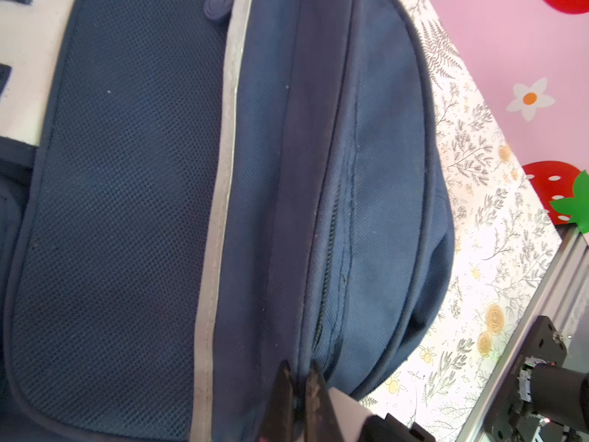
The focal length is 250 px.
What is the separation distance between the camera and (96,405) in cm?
11.8

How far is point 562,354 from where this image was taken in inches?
13.76

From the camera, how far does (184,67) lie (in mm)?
147

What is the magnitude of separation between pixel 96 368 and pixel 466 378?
1.263 ft

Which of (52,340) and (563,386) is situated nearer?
(52,340)

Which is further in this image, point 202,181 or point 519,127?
point 519,127

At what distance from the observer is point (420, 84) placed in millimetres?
113

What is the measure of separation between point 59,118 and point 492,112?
617 millimetres

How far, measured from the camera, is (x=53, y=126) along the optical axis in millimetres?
131

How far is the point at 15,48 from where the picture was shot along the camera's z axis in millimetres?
150

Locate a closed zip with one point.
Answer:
(330,245)

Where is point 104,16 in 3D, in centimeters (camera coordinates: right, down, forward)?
(-10.6, -10.7, 14.6)

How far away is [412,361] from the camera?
0.278 m

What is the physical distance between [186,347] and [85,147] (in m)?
0.112

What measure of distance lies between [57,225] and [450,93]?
19.26 inches

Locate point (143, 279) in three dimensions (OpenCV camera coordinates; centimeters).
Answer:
(-7.9, 2.9, 13.0)

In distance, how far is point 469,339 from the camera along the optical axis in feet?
1.034

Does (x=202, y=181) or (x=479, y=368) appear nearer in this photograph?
(x=202, y=181)
